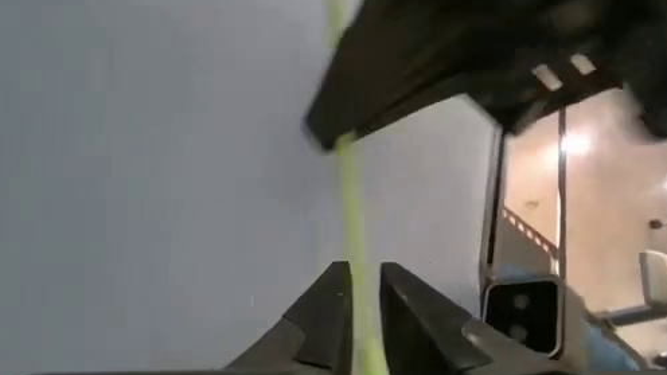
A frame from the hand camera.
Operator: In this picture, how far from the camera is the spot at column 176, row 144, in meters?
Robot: 0.181 m from the camera.
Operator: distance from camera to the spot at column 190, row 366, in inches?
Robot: 6.2 in.
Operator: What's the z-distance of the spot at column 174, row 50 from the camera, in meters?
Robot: I'd say 0.194 m.
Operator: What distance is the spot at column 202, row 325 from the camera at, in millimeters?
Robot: The depth is 165 mm.
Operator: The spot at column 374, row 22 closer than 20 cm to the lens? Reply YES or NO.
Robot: YES
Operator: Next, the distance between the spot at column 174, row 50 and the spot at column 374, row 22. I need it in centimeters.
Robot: ~9.9 cm
